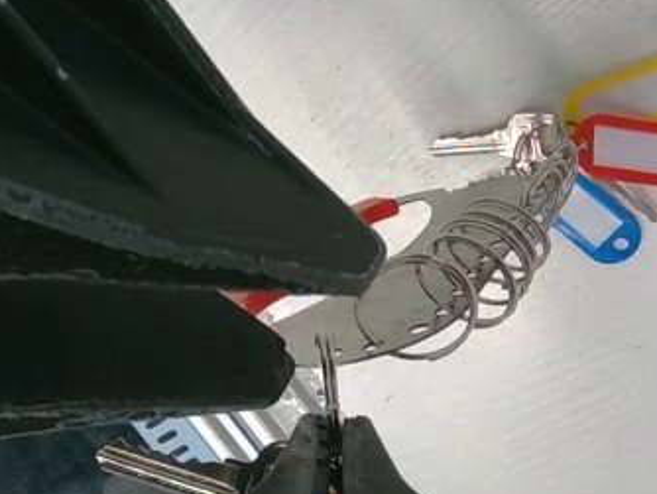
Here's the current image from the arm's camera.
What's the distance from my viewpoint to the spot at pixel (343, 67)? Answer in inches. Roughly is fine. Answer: It's roughly 12 inches from the lens.
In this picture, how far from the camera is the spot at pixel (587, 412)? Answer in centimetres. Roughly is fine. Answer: Somewhere near 32 centimetres.
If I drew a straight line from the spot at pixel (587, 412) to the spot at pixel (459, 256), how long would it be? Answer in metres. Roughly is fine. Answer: Best guess: 0.19 metres.
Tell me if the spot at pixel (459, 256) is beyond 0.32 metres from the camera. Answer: nope
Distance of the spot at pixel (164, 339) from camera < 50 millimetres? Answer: nope
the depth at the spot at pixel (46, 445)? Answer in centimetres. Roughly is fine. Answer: It's roughly 47 centimetres from the lens.
